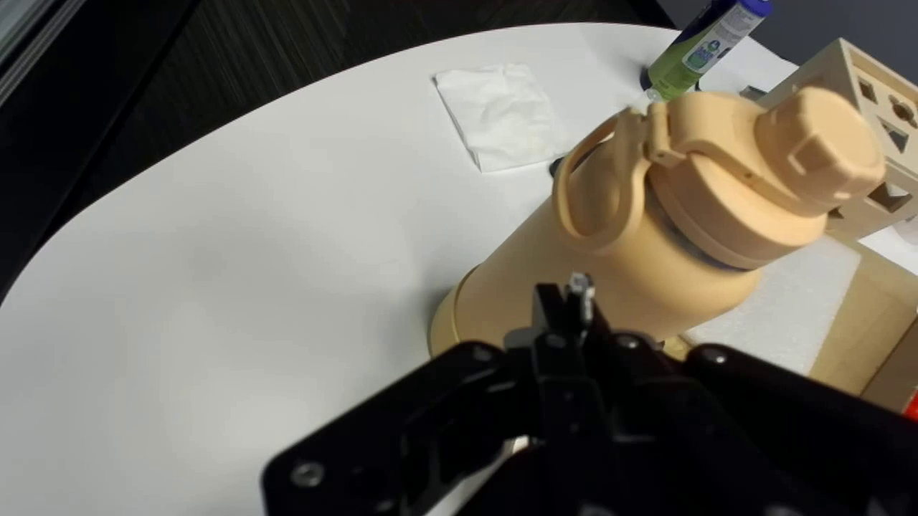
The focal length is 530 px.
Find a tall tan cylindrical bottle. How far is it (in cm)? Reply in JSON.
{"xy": [690, 198], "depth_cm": 18.1}
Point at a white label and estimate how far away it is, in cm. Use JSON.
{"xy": [737, 22], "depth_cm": 50.9}
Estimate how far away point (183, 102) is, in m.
1.186
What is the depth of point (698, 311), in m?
0.207
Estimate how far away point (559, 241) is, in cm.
22.1
